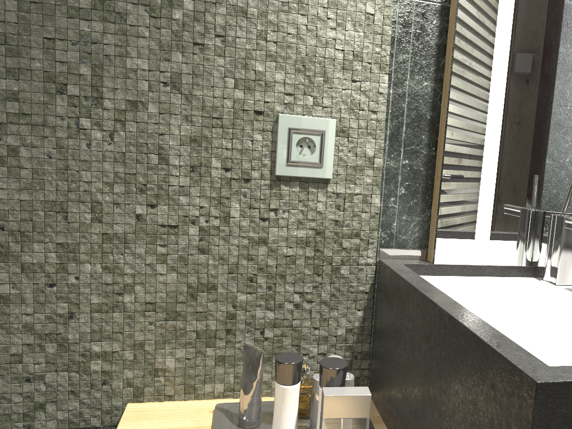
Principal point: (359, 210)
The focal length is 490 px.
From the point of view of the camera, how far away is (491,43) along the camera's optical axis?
3.53 ft

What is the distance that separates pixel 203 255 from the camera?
1.03 m

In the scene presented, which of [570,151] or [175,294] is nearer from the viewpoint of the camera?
[175,294]

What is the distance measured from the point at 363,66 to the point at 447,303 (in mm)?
549

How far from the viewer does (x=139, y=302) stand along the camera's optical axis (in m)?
1.01

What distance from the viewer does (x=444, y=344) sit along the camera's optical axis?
2.48 ft

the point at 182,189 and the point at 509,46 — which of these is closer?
the point at 182,189

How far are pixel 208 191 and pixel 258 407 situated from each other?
45 centimetres

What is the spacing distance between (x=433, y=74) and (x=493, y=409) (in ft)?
2.43

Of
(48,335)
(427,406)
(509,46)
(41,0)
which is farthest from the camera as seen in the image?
(509,46)

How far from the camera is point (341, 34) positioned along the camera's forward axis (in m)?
1.04

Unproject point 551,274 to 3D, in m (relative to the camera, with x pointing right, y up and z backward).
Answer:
(0.44, -0.15, -1.11)

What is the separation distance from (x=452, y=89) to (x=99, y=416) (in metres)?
1.02

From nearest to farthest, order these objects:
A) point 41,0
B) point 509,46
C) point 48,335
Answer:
point 41,0 → point 48,335 → point 509,46

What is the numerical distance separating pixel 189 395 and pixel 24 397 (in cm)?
31

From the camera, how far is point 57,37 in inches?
36.0

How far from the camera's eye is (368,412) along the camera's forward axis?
0.86 metres

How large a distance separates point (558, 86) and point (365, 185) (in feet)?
1.66

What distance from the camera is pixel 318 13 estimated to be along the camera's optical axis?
102 centimetres

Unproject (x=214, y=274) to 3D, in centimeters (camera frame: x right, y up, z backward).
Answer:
(-31, -13, -103)

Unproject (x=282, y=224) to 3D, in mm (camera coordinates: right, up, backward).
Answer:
(-165, -29, -1058)

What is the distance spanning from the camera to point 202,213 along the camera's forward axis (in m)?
1.01

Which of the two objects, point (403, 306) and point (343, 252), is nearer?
point (403, 306)
